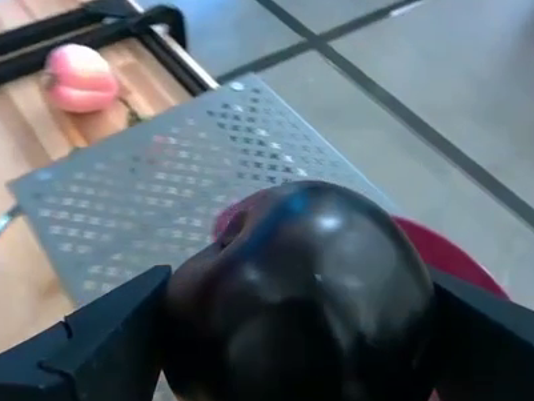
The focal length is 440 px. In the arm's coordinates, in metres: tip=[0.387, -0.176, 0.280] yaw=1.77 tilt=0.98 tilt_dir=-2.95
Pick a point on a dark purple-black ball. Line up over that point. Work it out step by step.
Dark purple-black ball: at (292, 315)
Going straight down, the gripper lands at: (300, 288)
Offset right in the picture ≈ -0.006 m
Offset up in the picture ≈ -0.018 m
Picture right, in the arm's axes = (cos(yaw), sin(yaw)) = (cos(1.77), sin(1.77)) = (-0.198, 0.980)
Picture up, in the arm's axes = (-sin(yaw), cos(yaw)) = (-0.980, -0.198)
Move = offset right × picture right + offset up × picture up = -0.006 × (-0.198, 0.980) + (-0.018) × (-0.980, -0.198) = (0.019, -0.002) m
Target = tip + move = (0.387, -0.176) + (0.019, -0.002) = (0.406, -0.178) m
Distance to move = √(0.019² + (-0.002)²) = 0.019 m
Lined up before moving (within 0.02 m)? 0.019 < 0.02, so yes
